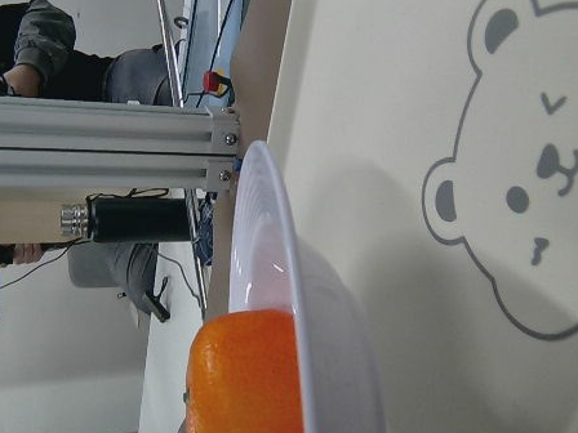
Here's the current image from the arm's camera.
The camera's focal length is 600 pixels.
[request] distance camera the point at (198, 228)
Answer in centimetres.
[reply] about 88.1 cm
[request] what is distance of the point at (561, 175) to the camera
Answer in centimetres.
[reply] about 19.5 cm
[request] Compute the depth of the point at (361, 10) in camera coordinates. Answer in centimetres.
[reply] about 30.8 cm
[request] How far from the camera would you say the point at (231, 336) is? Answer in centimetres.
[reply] about 19.9 cm
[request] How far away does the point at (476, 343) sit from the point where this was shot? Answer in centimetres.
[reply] about 23.4 cm
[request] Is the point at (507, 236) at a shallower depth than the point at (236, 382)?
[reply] no
